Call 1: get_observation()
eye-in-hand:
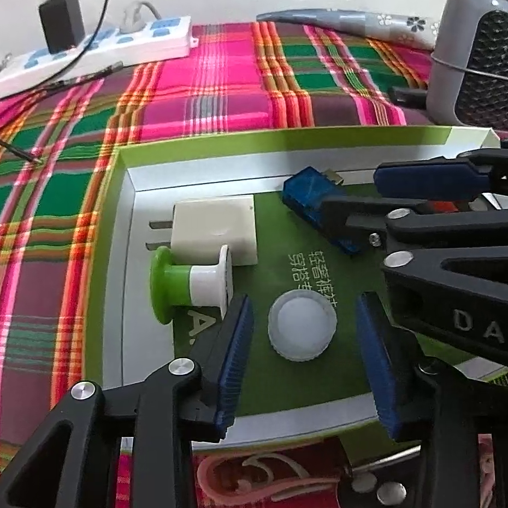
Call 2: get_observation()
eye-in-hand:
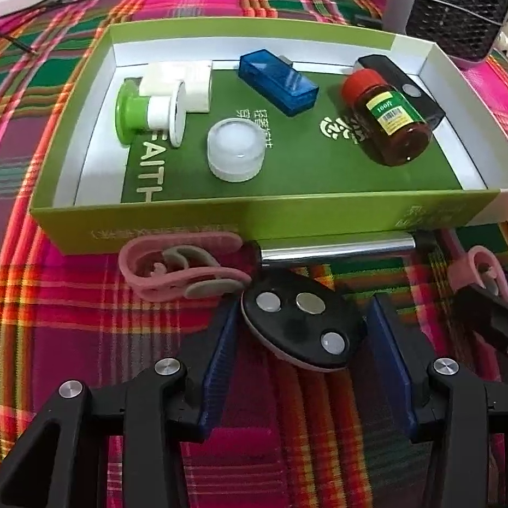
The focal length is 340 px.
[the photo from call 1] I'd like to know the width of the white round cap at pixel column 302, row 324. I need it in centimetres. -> 2.8 cm
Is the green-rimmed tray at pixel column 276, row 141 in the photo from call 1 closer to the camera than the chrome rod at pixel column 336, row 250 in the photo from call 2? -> no
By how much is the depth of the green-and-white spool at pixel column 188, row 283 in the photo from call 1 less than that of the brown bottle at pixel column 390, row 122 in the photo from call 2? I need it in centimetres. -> 3.9 cm
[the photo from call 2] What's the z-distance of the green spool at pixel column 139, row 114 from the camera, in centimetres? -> 14.0 cm
